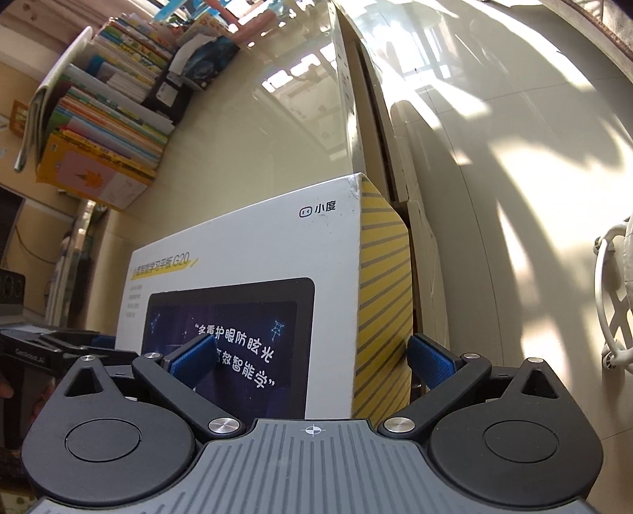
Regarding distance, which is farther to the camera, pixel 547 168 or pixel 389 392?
pixel 547 168

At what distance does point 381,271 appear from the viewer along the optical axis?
0.384ft

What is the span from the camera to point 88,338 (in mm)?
233

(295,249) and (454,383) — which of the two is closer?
(454,383)

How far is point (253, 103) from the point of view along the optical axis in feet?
1.17

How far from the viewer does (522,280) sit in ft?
1.41

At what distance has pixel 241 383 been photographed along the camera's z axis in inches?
4.70

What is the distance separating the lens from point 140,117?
0.46 m

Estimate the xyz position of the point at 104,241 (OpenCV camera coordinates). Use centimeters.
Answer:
(-52.4, -7.8, 60.9)

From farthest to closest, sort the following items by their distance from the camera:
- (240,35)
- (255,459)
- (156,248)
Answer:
1. (240,35)
2. (156,248)
3. (255,459)

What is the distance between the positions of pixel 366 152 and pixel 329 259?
0.35m

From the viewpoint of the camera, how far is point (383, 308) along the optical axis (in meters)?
0.12

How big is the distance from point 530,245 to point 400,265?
1.538ft

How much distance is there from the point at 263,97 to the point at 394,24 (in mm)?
952

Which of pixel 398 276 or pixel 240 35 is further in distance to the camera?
pixel 240 35

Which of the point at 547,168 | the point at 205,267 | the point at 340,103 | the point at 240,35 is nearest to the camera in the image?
the point at 205,267

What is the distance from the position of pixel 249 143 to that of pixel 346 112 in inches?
5.08

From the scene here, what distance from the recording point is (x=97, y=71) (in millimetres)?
363

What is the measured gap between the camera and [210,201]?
13.13 inches

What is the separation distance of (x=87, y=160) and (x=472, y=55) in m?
0.99

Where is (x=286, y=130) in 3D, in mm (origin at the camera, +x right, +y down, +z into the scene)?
(-29, -152, 291)

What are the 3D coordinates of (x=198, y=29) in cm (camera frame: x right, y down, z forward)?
(-26.1, -55.2, 46.6)

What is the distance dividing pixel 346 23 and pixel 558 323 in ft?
2.45
